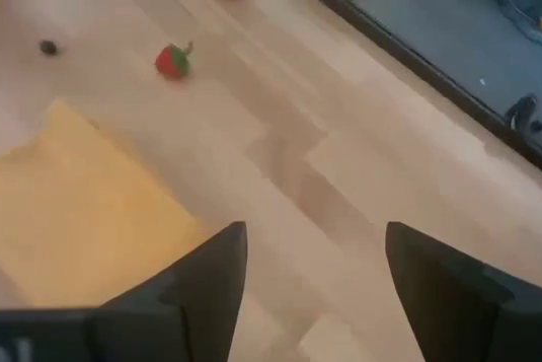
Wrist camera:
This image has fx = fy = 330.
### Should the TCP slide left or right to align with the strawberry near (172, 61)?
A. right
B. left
B. left

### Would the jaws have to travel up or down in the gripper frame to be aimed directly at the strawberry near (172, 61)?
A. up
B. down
A. up

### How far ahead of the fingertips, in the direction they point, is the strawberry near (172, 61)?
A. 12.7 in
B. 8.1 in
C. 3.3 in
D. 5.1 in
A. 12.7 in

